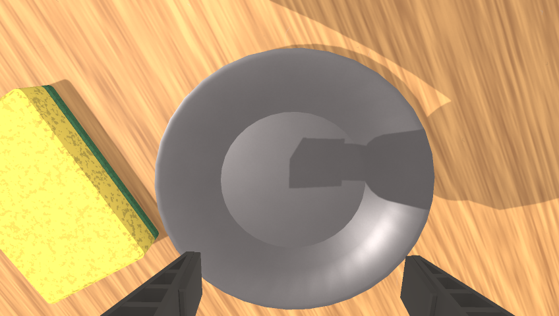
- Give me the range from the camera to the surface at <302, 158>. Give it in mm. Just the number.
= 193
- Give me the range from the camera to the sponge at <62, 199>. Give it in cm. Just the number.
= 17.8
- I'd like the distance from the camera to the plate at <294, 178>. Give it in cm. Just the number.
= 19.6
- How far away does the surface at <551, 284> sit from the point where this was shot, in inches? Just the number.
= 8.6
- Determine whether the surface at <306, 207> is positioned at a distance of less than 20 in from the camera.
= yes
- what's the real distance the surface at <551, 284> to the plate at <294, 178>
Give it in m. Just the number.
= 0.178
